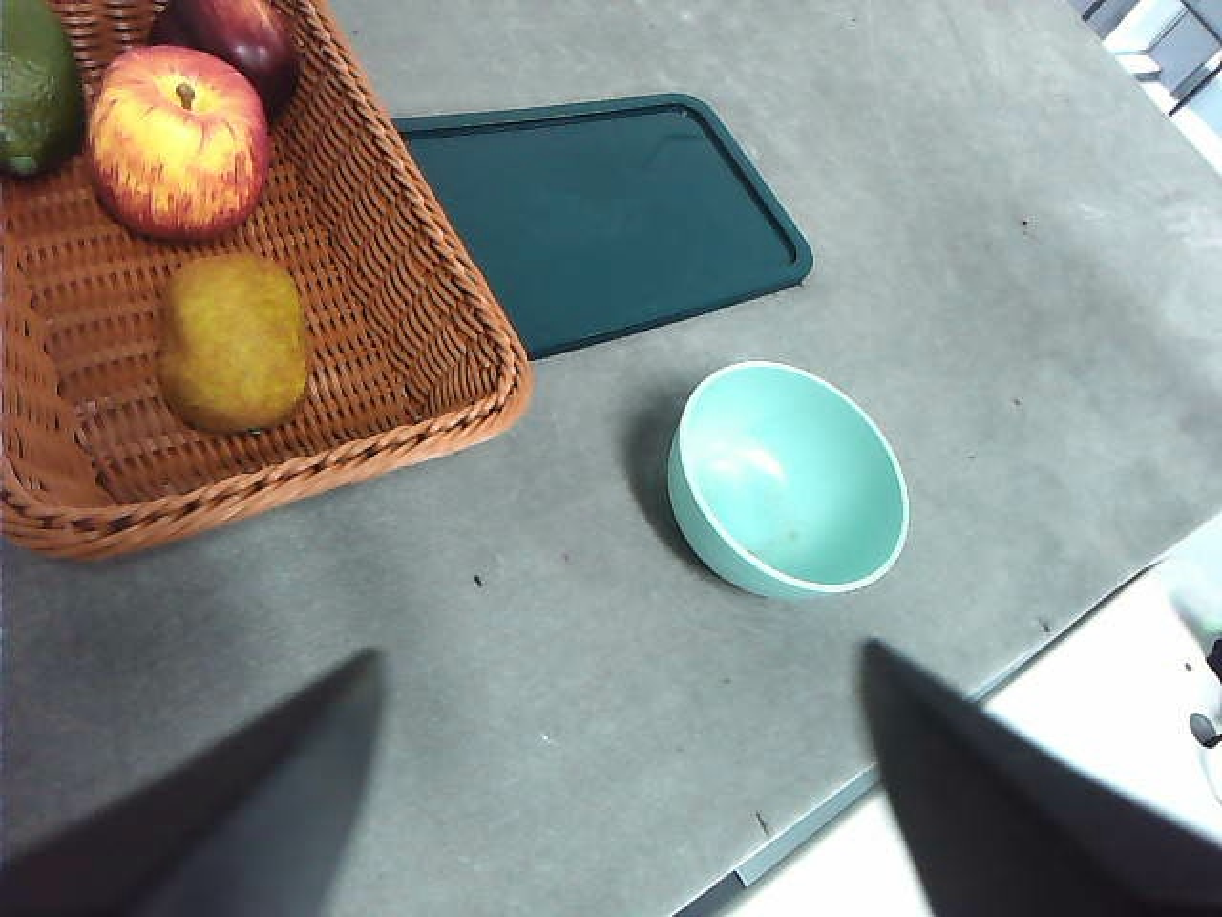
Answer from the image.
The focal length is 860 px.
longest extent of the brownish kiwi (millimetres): 69
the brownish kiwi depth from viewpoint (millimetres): 322
